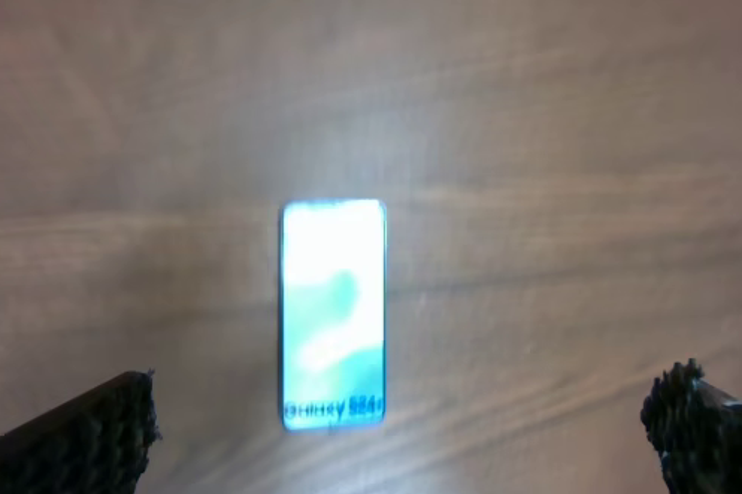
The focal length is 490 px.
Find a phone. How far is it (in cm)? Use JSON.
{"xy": [332, 229], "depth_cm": 34.9}
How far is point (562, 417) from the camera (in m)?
0.396
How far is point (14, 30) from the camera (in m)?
0.313
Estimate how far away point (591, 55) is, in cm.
41.1
